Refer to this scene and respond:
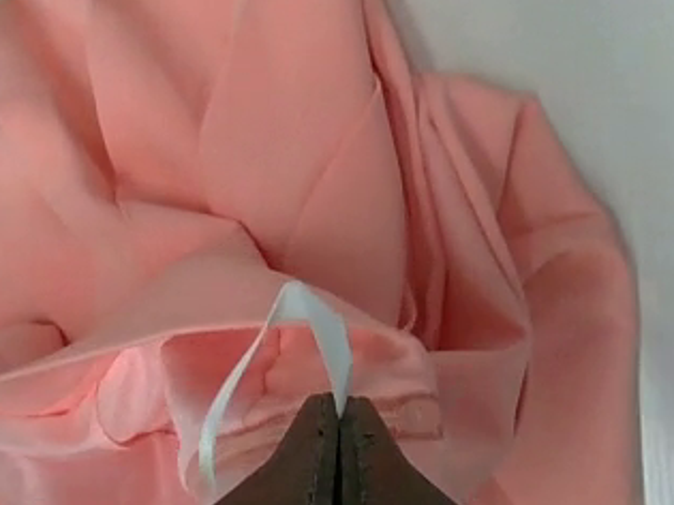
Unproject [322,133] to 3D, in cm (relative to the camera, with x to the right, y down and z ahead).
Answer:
(-0.6, -4.7, 32.0)

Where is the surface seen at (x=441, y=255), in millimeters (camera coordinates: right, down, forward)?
(38, -1, 309)

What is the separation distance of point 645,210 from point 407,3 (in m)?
0.123

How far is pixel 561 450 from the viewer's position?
29.8 cm

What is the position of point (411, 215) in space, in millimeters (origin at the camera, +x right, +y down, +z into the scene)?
(27, -16, 313)

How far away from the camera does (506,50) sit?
0.318m

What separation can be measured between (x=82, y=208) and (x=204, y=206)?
65mm

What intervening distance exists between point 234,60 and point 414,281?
0.113 metres

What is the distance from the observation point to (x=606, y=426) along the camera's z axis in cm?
29.5

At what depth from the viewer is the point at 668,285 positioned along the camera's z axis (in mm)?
294

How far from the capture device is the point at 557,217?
0.300 metres

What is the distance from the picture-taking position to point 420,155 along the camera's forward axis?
1.021 feet

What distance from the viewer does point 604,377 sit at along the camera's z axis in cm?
29.4

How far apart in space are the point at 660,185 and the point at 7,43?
0.949 ft

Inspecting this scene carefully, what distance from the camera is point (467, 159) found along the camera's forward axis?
0.303 meters

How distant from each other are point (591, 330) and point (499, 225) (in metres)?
0.050

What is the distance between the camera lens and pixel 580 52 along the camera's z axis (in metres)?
0.305

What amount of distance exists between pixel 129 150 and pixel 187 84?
4.0 cm
